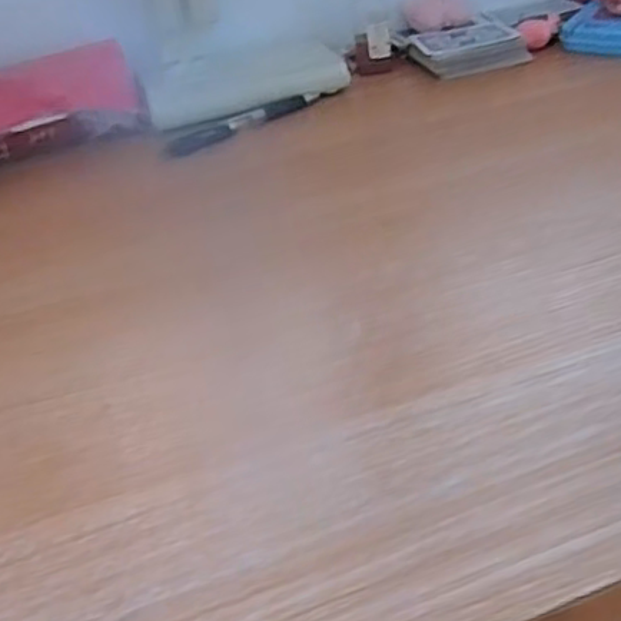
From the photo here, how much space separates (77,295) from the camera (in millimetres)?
497

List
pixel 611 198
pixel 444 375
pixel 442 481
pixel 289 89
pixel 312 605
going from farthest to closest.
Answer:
1. pixel 289 89
2. pixel 611 198
3. pixel 444 375
4. pixel 442 481
5. pixel 312 605

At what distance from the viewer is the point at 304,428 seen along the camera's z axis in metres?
0.370

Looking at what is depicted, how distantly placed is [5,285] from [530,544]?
355 mm

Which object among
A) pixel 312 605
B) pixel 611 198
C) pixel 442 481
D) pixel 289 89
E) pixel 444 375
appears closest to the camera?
pixel 312 605

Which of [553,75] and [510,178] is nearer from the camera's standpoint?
[510,178]

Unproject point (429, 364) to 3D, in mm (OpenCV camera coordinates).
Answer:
(57, 25, 391)

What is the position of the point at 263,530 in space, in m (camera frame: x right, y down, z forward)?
(-0.017, 0.085, 0.328)

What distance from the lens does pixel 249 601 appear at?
30.2 centimetres

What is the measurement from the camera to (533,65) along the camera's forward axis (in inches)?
27.53

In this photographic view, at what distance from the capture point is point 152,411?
0.396 meters

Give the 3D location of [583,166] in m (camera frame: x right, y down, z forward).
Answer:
(0.180, -0.095, 0.538)

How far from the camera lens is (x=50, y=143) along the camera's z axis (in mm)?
649

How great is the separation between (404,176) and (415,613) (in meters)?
0.342

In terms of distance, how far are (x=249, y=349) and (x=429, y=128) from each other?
0.286 meters

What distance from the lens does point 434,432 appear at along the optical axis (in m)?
0.354

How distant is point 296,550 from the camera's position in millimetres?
317

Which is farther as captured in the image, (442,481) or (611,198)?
(611,198)

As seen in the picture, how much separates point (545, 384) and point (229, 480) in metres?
0.146

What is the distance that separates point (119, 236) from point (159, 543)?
267 mm

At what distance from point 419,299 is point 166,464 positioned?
15.5cm

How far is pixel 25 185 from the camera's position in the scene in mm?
621

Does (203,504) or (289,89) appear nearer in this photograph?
(203,504)
